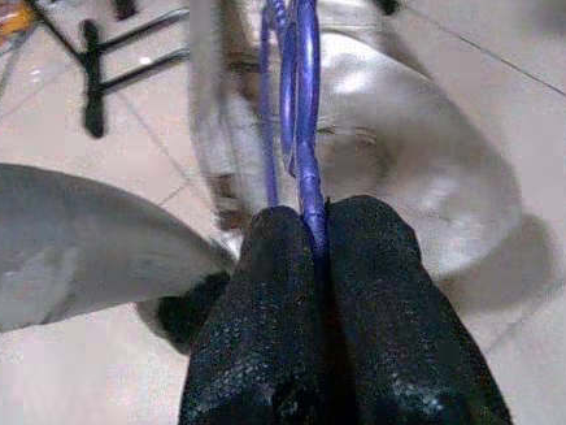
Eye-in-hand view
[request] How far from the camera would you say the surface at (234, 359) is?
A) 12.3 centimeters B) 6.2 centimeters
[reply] B)
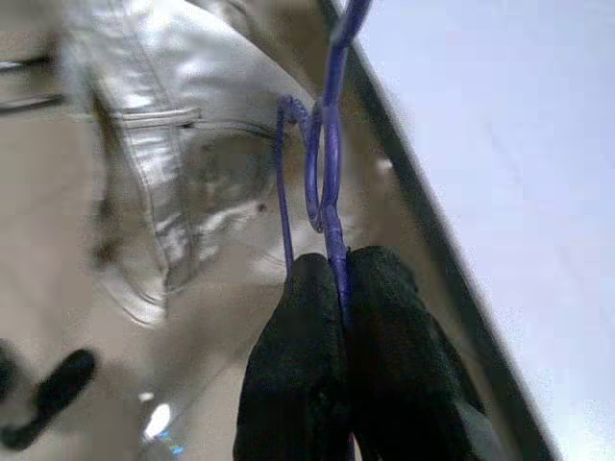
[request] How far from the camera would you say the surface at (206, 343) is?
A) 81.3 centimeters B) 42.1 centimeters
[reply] A)
